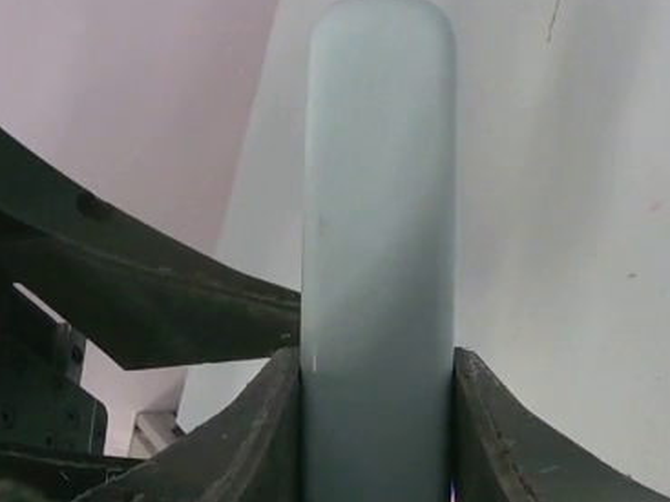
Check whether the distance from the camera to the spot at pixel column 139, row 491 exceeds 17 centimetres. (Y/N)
N
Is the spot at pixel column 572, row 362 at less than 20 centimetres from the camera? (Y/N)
N
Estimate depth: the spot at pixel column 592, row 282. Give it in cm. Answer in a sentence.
The z-distance from the camera to the spot at pixel column 592, row 282 is 28.1 centimetres.
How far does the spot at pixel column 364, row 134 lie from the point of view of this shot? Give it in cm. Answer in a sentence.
The distance from the camera to the spot at pixel column 364, row 134 is 13.5 centimetres.
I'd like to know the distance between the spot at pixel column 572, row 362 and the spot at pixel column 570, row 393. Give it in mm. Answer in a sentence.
Going straight from the spot at pixel column 572, row 362 to the spot at pixel column 570, row 393 covers 13 millimetres.
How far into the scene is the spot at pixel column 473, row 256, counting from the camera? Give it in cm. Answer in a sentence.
The camera sees the spot at pixel column 473, row 256 at a depth of 33.3 centimetres.
